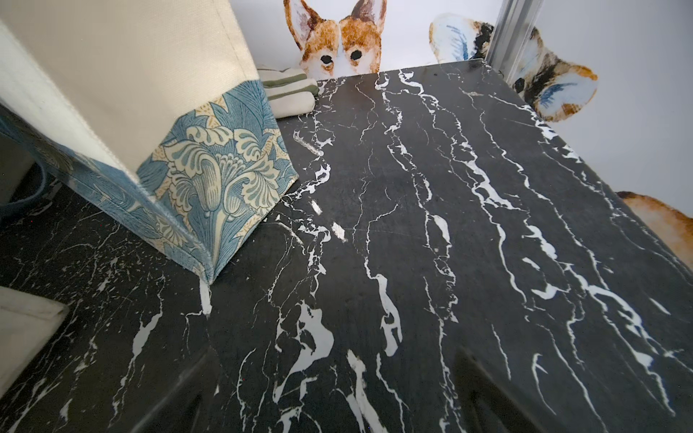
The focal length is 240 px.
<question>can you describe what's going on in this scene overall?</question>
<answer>a black surface with white marble-style veins fills most of the view, with a cream and blue floral fabric item standing on the left and a folded striped cloth behind it. the pale walls at the back are decorated with painted-looking animal pictures, including an orange and white face with pointy ears.</answer>
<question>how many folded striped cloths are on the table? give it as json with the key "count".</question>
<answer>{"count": 1}</answer>
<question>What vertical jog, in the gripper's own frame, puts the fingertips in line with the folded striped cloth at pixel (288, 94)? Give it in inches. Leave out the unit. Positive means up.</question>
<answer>3.3</answer>
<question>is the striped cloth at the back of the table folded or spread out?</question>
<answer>folded up</answer>
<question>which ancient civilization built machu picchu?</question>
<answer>the inca built machu picchu in the 15th century.</answer>
